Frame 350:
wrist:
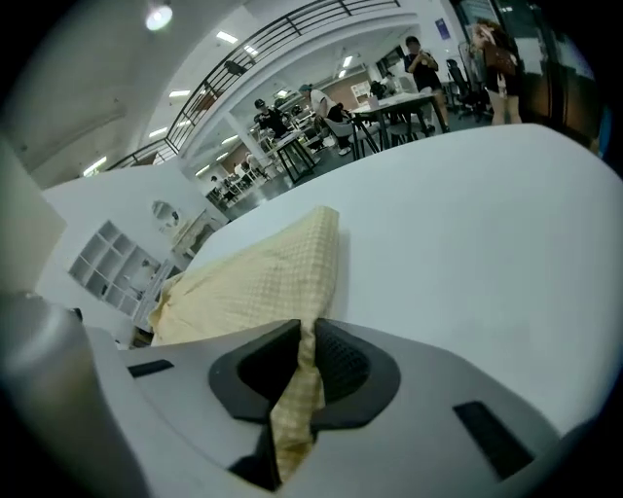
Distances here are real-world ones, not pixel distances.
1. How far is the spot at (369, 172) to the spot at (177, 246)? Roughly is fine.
Approximately 3.1 metres
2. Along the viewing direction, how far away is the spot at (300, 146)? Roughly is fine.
Approximately 2.6 metres
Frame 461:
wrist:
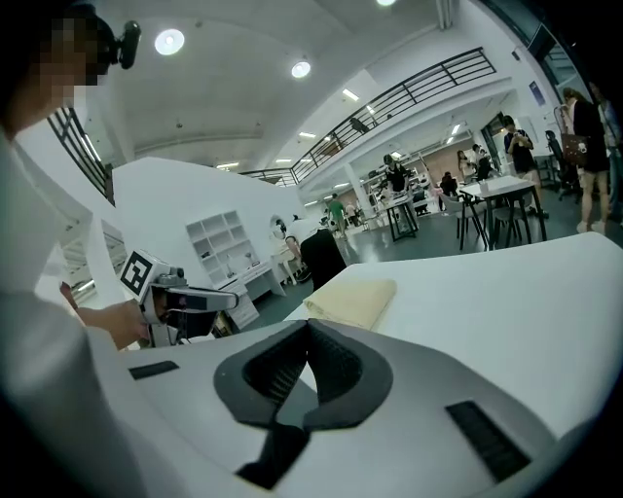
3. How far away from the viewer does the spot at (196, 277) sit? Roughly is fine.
Approximately 2.1 metres
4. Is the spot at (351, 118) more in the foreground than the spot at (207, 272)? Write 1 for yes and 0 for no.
0
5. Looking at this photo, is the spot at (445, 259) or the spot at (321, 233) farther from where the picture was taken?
The spot at (321, 233)
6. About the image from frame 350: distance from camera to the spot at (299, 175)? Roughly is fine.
Approximately 2.9 metres
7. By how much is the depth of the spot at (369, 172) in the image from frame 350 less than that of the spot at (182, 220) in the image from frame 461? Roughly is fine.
1.9 metres
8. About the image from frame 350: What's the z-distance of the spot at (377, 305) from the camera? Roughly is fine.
Approximately 0.1 metres
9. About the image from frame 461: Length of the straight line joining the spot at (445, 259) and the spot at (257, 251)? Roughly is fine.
Approximately 3.0 metres
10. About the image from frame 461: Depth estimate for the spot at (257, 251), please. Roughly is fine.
Approximately 3.0 metres
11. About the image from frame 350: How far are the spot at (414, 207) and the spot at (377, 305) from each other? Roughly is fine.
Approximately 0.1 metres
